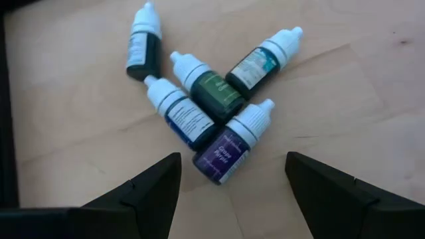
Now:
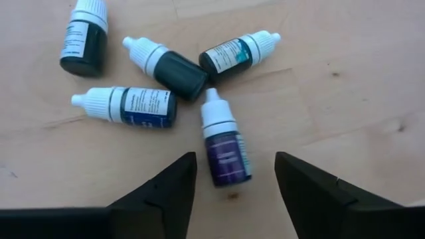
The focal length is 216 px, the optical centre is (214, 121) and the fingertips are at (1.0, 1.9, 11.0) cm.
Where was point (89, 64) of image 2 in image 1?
[150, 69]
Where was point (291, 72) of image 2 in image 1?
[348, 48]
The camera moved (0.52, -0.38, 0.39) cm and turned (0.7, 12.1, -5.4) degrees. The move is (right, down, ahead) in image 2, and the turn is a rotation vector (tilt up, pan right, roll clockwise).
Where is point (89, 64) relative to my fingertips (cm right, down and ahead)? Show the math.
In image 1: (150, 69)
Lens distortion: small, but there's too little parallax to triangulate reliably
Estimated depth ≈ 10.8 cm
Right of the camera = (x - centre x) × depth / focal length = (89 - 214) × 10.8 / 216 = -6.2 cm
Down from the camera = (y - centre y) × depth / focal length = (64 - 121) × 10.8 / 216 = -2.9 cm
From the fingertips = (right, down, depth) - fingertips = (-6.2, -2.9, 10.8) - (1.0, 1.9, 11.0) = (-7.2, -4.8, -0.2) cm
Between the fingers? no
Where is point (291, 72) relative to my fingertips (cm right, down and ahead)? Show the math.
In image 1: (348, 48)
Lens distortion: small
Corrected for the turn = (348, 48) rotated by (-0.7, -12.1, 5.4) degrees = (296, 68)
Disparity in x = 296 - 291 = 5 px, too small to triangulate
Estimated depth ≈ 13.4 cm
Right of the camera = (x - centre x) × depth / focal length = (291 - 214) × 13.4 / 216 = 4.8 cm
Down from the camera = (y - centre y) × depth / focal length = (72 - 121) × 13.4 / 216 = -3.0 cm
From the fingertips = (right, down, depth) - fingertips = (4.8, -3.0, 13.4) - (1.0, 1.9, 11.0) = (3.8, -4.9, 2.4) cm
Between the fingers? no
